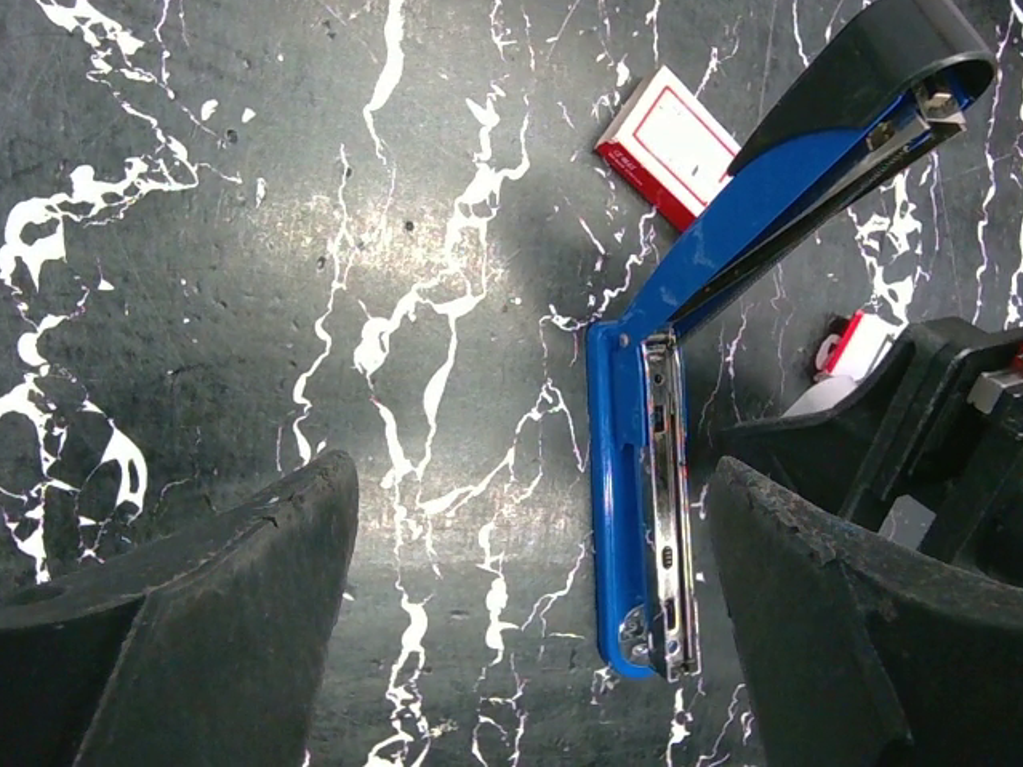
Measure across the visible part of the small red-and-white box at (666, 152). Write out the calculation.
Physical size ≈ 4.1 cm
Edges: (634, 186), (706, 111)
Size in pixels = √((706 - 634)² + (186 - 111)²) = 104 px
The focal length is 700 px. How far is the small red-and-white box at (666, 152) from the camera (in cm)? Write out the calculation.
Depth = focal length · physical size / size in pixels = 700 · 4.1 / 104 = 27.6 cm
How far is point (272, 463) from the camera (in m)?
0.239
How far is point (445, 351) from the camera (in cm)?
25.9
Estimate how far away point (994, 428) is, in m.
0.175
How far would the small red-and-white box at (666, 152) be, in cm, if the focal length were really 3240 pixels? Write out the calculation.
Depth = focal length · physical size / size in pixels = 3240 · 4.1 / 104 = 127.7 cm
